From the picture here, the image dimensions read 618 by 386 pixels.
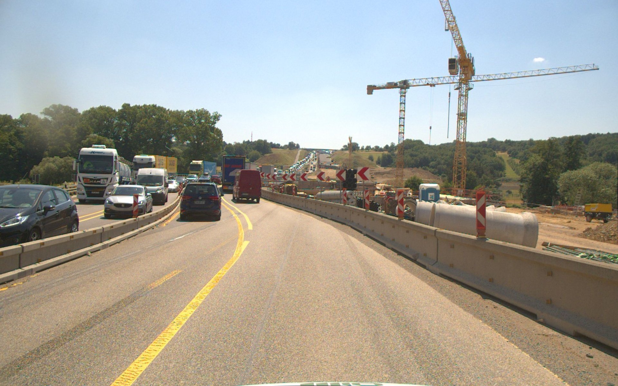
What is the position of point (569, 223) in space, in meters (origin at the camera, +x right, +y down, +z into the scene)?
(18.75, 2.33, 38.08)

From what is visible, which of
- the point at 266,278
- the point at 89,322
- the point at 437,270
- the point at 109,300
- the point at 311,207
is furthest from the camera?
the point at 311,207

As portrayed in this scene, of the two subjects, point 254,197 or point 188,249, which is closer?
point 188,249

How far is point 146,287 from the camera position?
789cm

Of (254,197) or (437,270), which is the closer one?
(437,270)

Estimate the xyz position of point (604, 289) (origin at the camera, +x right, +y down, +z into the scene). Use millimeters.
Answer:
(3026, 986, 5419)

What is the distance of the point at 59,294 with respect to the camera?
739 centimetres

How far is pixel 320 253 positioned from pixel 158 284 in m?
5.01

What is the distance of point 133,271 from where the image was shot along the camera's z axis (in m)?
9.43

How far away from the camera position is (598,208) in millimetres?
37885

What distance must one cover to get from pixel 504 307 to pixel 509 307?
0.18 feet

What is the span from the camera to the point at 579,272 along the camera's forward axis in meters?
5.80

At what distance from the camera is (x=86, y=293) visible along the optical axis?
740 centimetres

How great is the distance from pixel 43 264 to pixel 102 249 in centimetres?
316

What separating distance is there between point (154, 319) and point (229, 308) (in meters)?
1.01

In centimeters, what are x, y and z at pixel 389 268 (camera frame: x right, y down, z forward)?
(151, 149, 1036)

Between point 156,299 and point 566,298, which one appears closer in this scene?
point 566,298

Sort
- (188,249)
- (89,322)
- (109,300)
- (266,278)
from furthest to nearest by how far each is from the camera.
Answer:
(188,249)
(266,278)
(109,300)
(89,322)

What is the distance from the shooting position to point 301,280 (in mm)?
8842

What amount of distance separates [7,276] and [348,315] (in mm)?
5276

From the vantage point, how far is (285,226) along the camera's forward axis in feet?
68.1

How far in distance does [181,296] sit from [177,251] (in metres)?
5.33

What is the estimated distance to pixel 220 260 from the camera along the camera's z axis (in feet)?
36.5
